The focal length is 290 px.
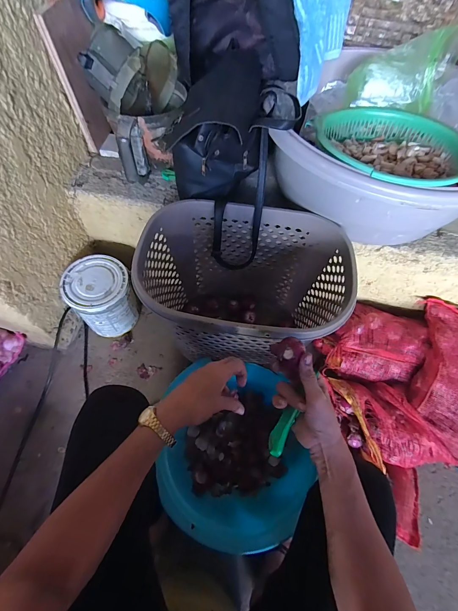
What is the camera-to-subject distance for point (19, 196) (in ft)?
2.03

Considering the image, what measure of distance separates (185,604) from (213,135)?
33.37 inches

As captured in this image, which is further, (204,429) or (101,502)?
(204,429)

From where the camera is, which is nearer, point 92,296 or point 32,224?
point 32,224

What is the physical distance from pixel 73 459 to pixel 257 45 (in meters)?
0.80

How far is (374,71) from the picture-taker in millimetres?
684

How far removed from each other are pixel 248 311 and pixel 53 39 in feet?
2.58

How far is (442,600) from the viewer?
0.66m

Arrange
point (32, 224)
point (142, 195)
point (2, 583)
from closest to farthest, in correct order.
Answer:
1. point (2, 583)
2. point (32, 224)
3. point (142, 195)

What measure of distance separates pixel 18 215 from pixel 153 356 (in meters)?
0.50

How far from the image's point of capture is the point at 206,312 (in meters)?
0.97

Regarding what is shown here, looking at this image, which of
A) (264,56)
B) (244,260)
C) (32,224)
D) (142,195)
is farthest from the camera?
(244,260)

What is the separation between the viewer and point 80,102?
69.8 centimetres

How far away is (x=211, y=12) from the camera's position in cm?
60.0

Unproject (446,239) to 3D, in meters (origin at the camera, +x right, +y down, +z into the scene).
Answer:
(0.541, -0.164, 0.724)

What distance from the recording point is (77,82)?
0.67 m

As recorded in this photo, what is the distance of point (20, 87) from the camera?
564mm

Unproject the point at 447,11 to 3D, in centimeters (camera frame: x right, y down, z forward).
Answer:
(52.2, -70.2, 69.5)

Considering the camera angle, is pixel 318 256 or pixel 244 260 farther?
pixel 244 260

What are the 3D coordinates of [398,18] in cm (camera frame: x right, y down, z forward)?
(42.0, -70.9, 72.0)

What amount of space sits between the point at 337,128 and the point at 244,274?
462 millimetres

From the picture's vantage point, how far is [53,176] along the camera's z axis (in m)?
0.70

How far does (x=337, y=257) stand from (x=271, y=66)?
16.66 inches
